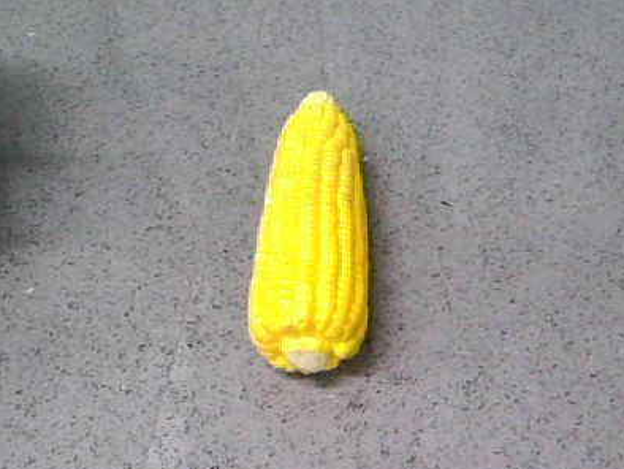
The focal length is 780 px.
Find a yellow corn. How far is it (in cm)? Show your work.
Position in the image: (311, 265)
Endpoints: (259, 230), (367, 234)
Span in the image = sqrt((367 - 259)^2 + (234 - 230)^2) = 108 px
Real span ≈ 4.8 cm
Distance from the camera = focal length * real span / span in the image = 780 * 4.8 / 108 = 34.7 cm
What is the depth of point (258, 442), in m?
0.326
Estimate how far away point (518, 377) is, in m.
0.344
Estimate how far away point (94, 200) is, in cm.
42.3
